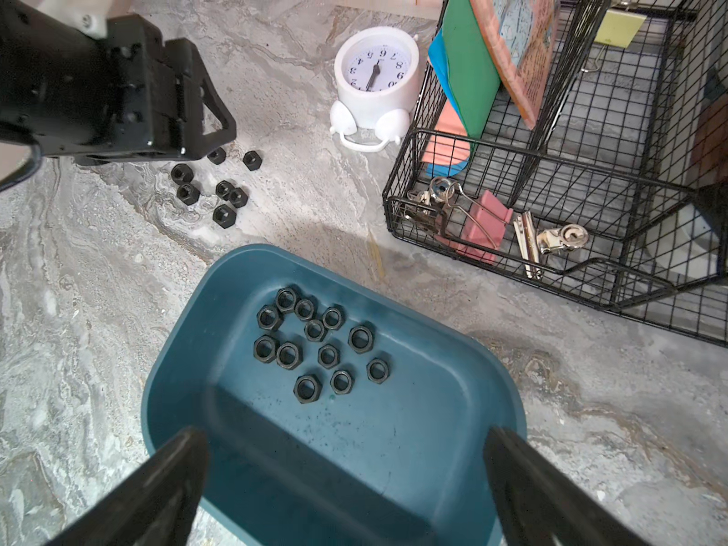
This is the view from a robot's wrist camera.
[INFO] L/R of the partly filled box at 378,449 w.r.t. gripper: right
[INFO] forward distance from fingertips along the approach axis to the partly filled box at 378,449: 3.8 in
